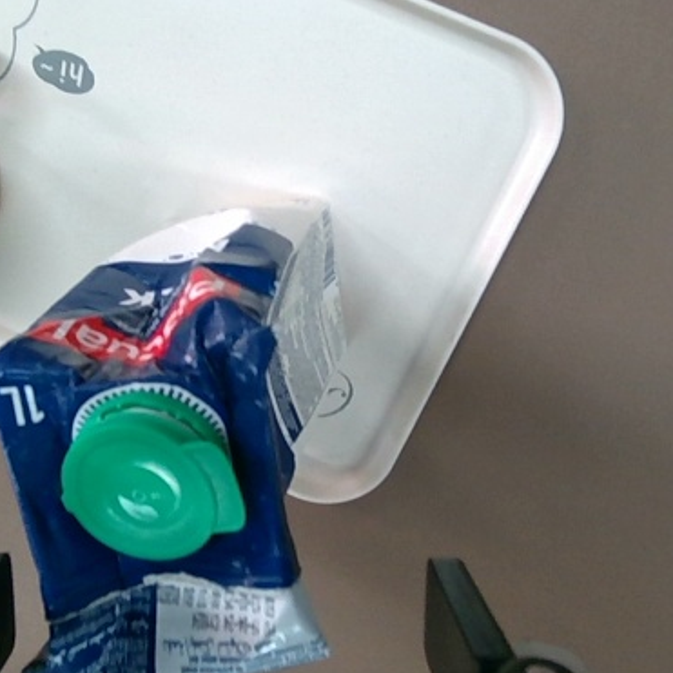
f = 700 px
<question>Would a 30 cm advance of the gripper leave its fingertips short of the spot where they're even with the tray at [182, 64]?</question>
<answer>no</answer>
<question>is the tray at [182, 64] on the left or right of the robot's hand in this shot?</question>
<answer>left</answer>
